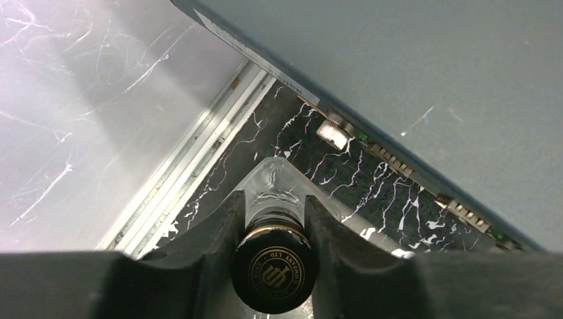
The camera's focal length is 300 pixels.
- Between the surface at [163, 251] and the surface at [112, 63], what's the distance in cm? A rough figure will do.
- 17 centimeters
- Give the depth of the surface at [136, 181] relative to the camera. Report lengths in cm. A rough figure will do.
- 37 centimeters
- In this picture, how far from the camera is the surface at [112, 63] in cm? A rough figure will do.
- 20 centimeters
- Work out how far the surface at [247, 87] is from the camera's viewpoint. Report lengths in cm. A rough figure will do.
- 39 centimeters
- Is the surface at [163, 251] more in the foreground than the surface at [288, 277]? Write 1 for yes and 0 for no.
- 1
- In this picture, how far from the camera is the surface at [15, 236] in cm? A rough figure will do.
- 23 centimeters
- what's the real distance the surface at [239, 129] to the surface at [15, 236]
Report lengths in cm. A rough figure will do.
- 24 centimeters
